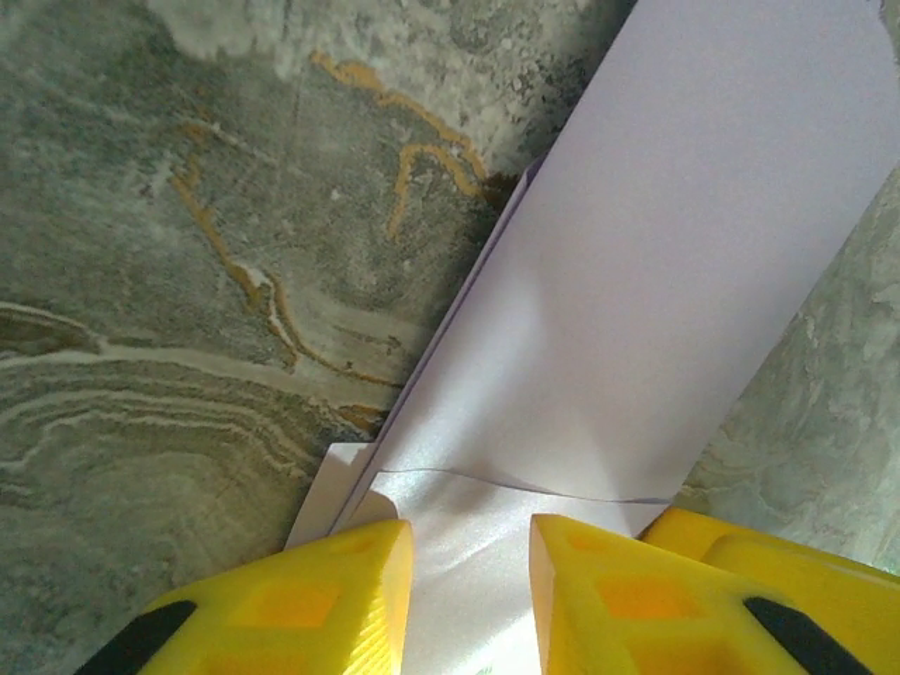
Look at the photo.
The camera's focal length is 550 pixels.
In the wrist camera image, the vertical offset of the paper at pixel (675, 283) from the gripper's pointing line is 3.7 cm up.
To reach the paper at pixel (675, 283), the hand has to go right.
The along-axis distance from the fingertips to the paper at pixel (675, 283) works out to 2.9 cm.
